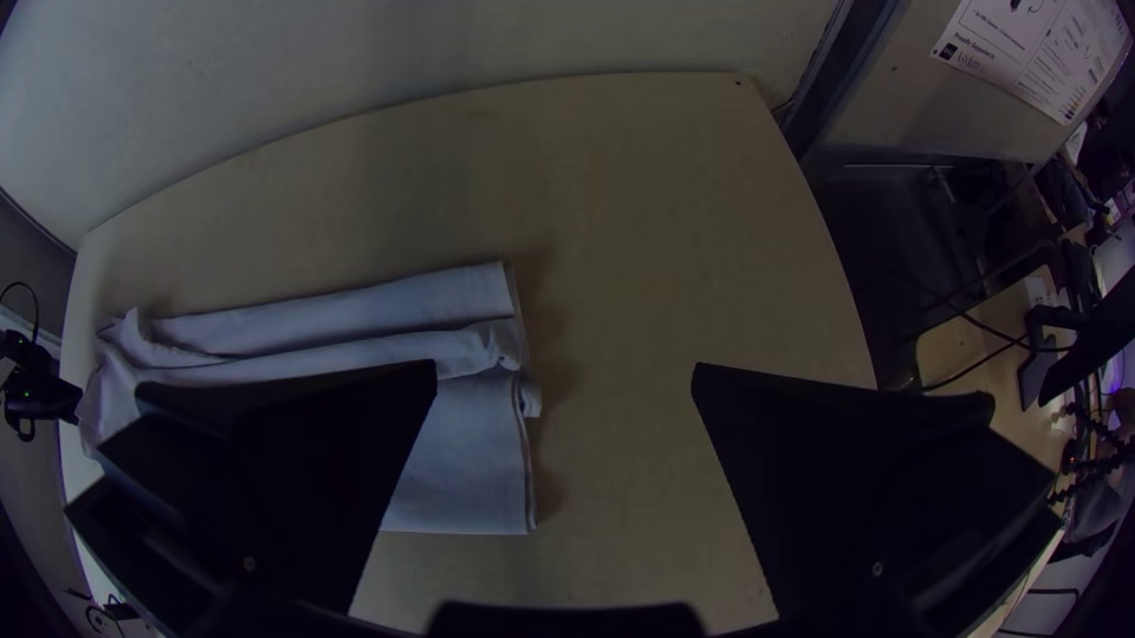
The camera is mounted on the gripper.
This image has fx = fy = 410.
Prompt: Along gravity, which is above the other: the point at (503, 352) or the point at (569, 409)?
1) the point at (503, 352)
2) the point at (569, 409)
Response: 1

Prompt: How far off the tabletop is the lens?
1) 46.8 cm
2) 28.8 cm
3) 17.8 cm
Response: 2

